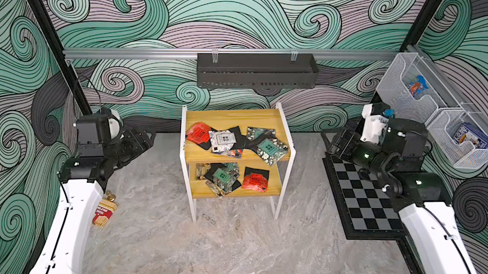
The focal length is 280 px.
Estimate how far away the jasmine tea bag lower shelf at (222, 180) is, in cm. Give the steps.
Edge pixels: (203, 180), (240, 179)
Actual size: about 11.9 cm
Apparent size = sqrt((240 - 203)^2 + (180 - 179)^2) = 37 px
Depth = focal length * actual size / apparent size = 280 * 11.9 / 37 = 90.1 cm
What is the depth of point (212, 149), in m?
0.724
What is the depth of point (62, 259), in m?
0.418
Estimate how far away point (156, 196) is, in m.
1.036
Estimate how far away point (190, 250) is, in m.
0.897
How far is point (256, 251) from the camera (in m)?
0.894
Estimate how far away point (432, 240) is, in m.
0.433
